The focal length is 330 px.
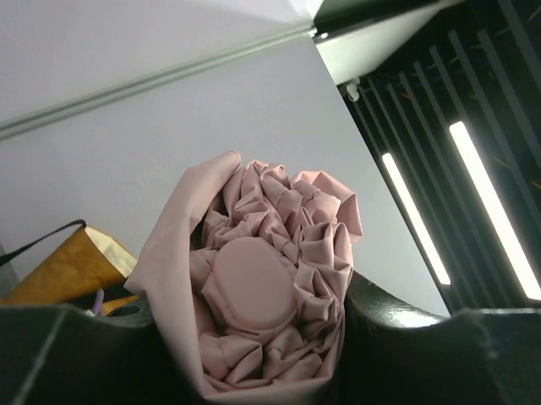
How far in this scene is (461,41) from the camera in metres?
1.746

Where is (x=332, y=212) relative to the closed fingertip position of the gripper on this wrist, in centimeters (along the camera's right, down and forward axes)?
(2.0, -1.7, -4.3)

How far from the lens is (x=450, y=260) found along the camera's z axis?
238.0 cm

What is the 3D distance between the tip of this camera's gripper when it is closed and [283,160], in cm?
77.8

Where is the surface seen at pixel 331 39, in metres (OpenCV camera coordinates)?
(0.233, -0.681, 1.364)

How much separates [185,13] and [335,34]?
855mm

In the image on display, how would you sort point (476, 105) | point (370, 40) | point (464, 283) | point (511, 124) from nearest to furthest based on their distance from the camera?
point (370, 40), point (511, 124), point (476, 105), point (464, 283)

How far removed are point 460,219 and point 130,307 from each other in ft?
8.260

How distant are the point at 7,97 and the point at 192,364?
84.2 centimetres

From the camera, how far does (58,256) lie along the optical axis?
1.568 feet

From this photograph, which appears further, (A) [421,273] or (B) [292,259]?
(A) [421,273]

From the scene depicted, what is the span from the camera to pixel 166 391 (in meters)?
0.065

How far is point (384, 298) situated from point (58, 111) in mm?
908

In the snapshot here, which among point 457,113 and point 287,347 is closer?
point 287,347

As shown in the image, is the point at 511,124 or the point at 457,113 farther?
the point at 457,113

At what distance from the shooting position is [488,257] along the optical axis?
2.143m

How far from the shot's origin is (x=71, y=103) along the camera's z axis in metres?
0.781

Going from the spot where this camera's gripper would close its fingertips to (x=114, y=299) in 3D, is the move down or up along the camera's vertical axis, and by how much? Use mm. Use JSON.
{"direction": "down", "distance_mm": 115}

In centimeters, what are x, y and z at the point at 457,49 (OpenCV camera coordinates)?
(97.7, -82.8, 175.7)

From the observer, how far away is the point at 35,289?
448mm

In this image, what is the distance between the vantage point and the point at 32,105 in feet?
2.398

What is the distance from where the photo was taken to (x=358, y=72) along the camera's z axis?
7.085 ft

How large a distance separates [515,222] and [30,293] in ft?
7.371

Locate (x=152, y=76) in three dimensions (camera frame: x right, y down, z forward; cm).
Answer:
(-31.2, -32.3, 83.4)

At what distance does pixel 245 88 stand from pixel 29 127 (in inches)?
20.90

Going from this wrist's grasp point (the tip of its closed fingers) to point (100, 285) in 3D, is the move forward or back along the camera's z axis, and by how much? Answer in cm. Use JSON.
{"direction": "forward", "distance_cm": 30.9}

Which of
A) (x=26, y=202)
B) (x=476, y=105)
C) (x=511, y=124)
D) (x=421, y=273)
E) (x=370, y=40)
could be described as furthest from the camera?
(x=476, y=105)
